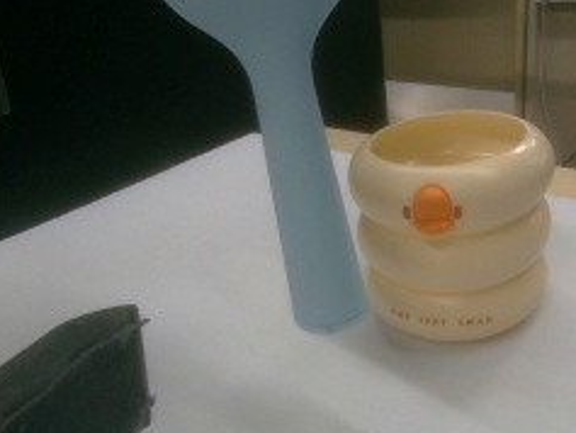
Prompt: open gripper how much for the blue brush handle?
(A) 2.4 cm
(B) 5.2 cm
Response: (A) 2.4 cm

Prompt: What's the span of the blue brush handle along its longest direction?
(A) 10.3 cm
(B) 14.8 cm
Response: (A) 10.3 cm

